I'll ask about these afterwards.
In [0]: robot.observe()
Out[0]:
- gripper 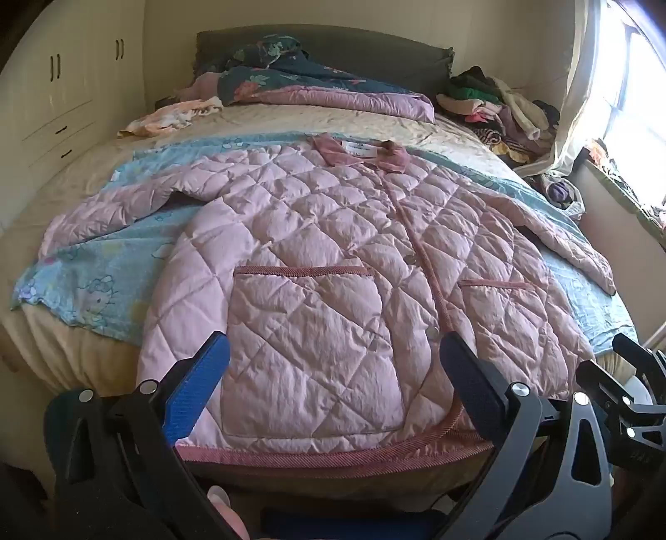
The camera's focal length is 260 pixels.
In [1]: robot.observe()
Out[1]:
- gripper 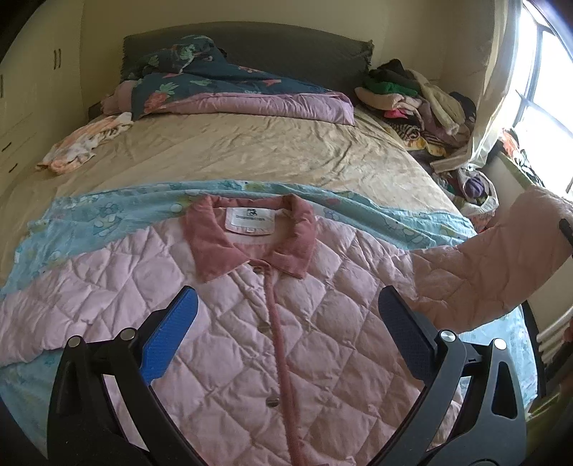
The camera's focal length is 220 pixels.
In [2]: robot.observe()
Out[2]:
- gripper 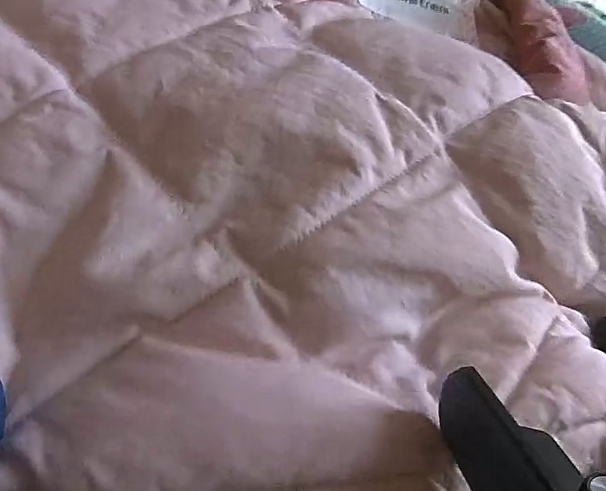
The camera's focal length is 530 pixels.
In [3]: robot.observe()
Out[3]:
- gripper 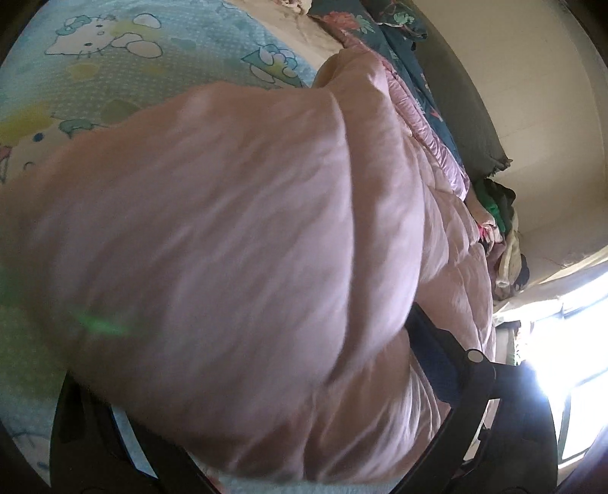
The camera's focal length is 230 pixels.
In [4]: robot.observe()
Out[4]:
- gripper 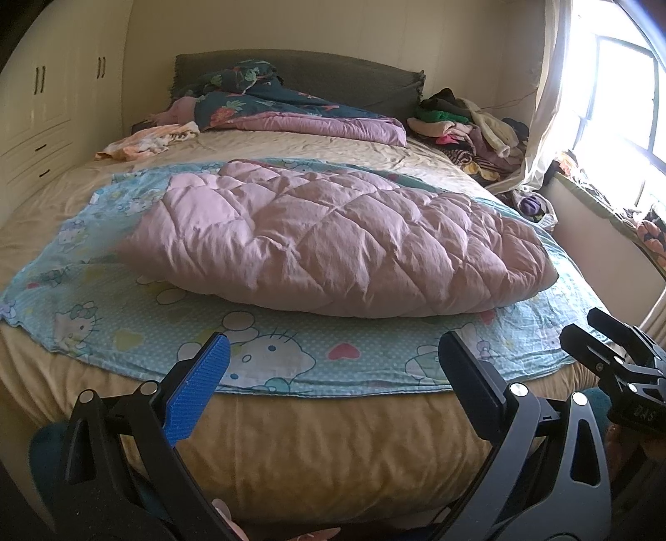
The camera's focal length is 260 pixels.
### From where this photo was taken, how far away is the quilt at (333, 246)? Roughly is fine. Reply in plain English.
From where the picture was taken, the quilt at (333, 246) is about 23 cm away.

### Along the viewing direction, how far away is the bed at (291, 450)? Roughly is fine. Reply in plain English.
The bed at (291, 450) has a depth from the camera of 17 cm.

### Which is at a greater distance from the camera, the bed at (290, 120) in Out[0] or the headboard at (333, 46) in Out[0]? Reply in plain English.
Comparing how far the bed at (290, 120) in Out[0] and the headboard at (333, 46) in Out[0] are from the camera, the farther is the headboard.

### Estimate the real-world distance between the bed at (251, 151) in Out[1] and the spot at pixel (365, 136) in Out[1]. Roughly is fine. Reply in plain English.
Between the bed at (251, 151) in Out[1] and the spot at pixel (365, 136) in Out[1], the distance is 62 cm.

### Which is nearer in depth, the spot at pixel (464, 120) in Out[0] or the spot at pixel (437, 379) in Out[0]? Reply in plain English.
Depth-wise, of the spot at pixel (464, 120) in Out[0] and the spot at pixel (437, 379) in Out[0], the nearer is the spot at pixel (437, 379) in Out[0].

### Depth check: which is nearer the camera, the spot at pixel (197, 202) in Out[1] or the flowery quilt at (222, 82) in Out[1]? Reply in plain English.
For the spot at pixel (197, 202) in Out[1] versus the flowery quilt at (222, 82) in Out[1], closer to the camera is the spot at pixel (197, 202) in Out[1].

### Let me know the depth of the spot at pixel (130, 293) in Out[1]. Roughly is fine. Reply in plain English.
The camera sees the spot at pixel (130, 293) in Out[1] at a depth of 25 cm.

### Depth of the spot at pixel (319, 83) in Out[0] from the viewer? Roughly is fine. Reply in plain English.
The distance between the camera and the spot at pixel (319, 83) in Out[0] comes out to 113 cm.

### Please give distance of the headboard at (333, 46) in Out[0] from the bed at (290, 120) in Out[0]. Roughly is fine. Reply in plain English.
The bed at (290, 120) in Out[0] lies at a distance from the headboard at (333, 46) in Out[0] of about 132 cm.

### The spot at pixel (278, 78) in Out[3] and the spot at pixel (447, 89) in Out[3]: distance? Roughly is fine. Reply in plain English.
Measured point to point, the spot at pixel (278, 78) in Out[3] and the spot at pixel (447, 89) in Out[3] are 171 cm apart.

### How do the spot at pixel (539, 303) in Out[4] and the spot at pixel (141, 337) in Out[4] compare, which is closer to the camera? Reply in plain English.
Checking the spot at pixel (539, 303) in Out[4] against the spot at pixel (141, 337) in Out[4], the one with less depth is the spot at pixel (141, 337) in Out[4].

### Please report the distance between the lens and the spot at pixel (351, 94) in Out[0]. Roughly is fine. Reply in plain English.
The spot at pixel (351, 94) in Out[0] lies at roughly 114 cm from the camera.

